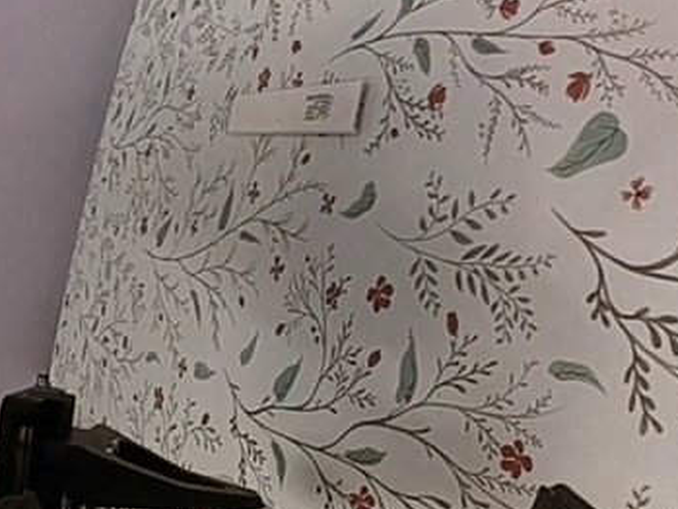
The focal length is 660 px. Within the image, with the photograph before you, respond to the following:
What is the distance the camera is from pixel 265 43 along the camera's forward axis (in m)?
0.439

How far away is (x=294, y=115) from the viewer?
0.387 m

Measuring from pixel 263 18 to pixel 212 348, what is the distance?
0.233 meters

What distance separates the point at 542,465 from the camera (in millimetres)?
219

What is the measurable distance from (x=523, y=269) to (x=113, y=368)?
445 mm

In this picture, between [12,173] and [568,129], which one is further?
[12,173]

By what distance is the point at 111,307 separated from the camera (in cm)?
60.9

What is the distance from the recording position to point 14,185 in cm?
74.7

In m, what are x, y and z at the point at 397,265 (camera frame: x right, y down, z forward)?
(0.026, 0.005, 0.299)

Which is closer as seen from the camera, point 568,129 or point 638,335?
point 638,335

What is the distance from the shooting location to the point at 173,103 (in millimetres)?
564

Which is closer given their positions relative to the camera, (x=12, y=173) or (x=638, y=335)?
(x=638, y=335)

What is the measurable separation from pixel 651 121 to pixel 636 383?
86mm

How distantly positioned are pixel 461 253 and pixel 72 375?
1.819ft

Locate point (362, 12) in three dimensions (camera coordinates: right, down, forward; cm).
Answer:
(1.4, -13.3, 35.1)

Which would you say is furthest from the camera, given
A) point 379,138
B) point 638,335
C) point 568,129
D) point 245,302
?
point 245,302

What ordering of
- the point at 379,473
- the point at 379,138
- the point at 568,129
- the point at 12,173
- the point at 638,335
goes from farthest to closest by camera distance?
the point at 12,173
the point at 379,138
the point at 379,473
the point at 568,129
the point at 638,335

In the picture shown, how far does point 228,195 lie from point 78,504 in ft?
0.861

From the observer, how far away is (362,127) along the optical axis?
13.18 inches

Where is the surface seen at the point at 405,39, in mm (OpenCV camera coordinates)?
(34, -106, 317)

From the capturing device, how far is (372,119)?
33.0 cm

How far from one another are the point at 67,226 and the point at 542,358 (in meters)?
0.703

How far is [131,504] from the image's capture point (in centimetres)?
22.5
